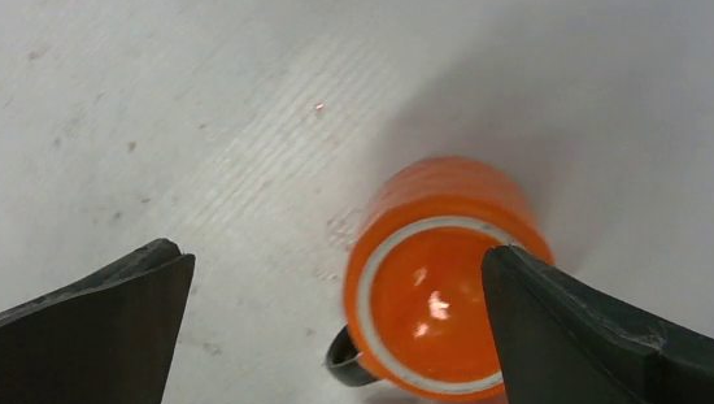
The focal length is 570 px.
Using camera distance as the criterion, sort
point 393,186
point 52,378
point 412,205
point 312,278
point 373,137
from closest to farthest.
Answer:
point 52,378, point 412,205, point 393,186, point 373,137, point 312,278

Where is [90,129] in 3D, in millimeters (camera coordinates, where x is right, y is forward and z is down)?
(-148, 305, -40)

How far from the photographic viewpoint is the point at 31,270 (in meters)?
0.33

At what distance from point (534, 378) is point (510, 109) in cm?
18.5

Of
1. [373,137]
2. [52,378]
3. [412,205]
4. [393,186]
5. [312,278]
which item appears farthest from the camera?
[312,278]

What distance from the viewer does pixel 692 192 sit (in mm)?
272

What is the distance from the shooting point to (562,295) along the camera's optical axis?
0.335 ft

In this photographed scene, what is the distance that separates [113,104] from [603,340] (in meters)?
0.28

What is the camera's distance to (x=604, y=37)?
262 millimetres

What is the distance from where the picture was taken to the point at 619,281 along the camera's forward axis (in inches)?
11.23

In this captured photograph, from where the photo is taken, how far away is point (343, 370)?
26.5 cm

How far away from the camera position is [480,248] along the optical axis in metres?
0.20

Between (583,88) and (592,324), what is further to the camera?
(583,88)

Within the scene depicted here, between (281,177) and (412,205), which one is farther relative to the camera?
(281,177)

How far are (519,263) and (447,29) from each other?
0.18 m

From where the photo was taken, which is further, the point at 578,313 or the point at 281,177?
the point at 281,177

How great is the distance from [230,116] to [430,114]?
0.10 metres

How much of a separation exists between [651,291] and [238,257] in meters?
0.21

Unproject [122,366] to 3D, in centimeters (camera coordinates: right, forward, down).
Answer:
(-4.5, 10.7, 3.2)

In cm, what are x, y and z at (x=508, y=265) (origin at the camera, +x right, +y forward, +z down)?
(3.4, 12.9, 1.4)

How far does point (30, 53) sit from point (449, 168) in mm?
235

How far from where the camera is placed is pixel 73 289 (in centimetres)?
10.4

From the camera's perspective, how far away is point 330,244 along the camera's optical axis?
301mm
